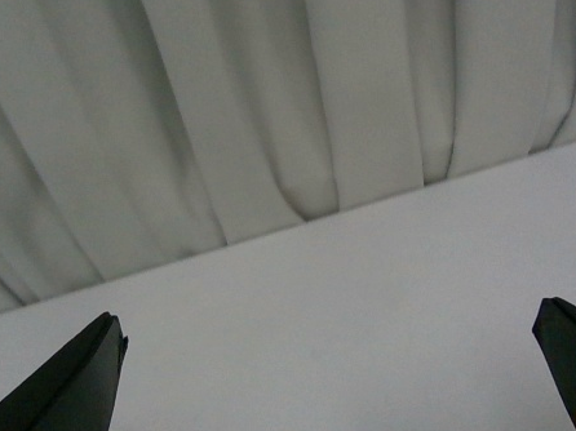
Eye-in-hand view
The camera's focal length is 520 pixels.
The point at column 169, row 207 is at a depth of 49.7 cm.
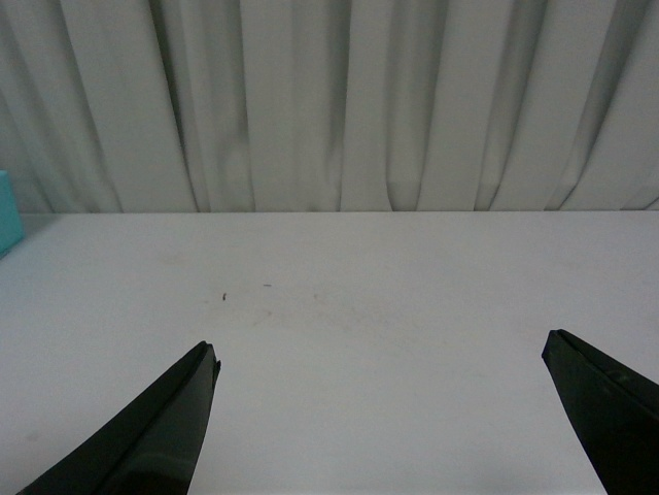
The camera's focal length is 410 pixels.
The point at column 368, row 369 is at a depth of 42.4 cm.
